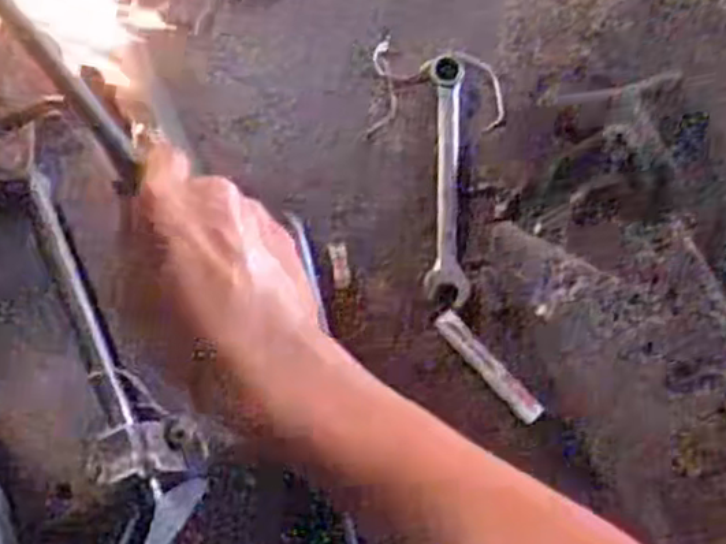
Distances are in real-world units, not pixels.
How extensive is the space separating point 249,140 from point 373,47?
124mm

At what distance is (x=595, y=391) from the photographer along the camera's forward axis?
64.7cm

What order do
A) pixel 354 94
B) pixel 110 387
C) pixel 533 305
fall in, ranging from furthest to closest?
pixel 354 94 → pixel 533 305 → pixel 110 387

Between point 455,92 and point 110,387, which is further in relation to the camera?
point 455,92

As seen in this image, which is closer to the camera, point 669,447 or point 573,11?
point 669,447

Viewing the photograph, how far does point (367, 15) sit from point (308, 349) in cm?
44.4

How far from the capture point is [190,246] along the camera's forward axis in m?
0.385

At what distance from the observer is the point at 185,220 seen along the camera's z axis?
38.8 cm

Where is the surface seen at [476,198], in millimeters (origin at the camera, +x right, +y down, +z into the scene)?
(86, -55, 716)

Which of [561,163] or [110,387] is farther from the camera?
[561,163]

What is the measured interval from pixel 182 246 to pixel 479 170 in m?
0.377

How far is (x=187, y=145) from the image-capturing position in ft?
2.391

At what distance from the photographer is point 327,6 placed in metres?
0.766

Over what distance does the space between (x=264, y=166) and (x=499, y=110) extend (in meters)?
0.186

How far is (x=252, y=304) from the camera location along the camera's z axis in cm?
38.5

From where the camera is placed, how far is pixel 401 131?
0.737m

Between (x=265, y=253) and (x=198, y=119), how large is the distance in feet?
1.213

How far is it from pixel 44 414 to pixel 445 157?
34.3cm

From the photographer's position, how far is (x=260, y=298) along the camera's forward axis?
38.6 cm

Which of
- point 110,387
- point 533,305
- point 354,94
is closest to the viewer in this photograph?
point 110,387

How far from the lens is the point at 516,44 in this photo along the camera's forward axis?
74.0 centimetres

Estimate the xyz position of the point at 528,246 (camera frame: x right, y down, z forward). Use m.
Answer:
(0.119, -0.018, 0.681)

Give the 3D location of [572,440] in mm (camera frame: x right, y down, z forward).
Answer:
(144, 117, 654)
